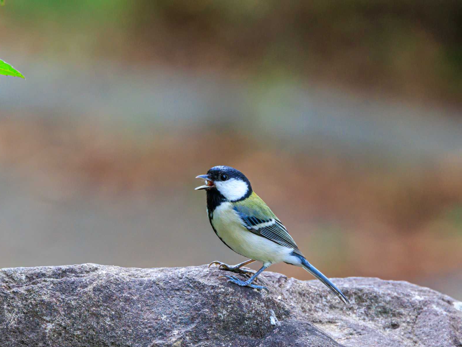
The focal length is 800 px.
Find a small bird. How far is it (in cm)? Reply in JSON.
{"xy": [250, 227], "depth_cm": 55.3}
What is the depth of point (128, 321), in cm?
48.4
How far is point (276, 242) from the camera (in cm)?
56.1
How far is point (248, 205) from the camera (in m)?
0.562
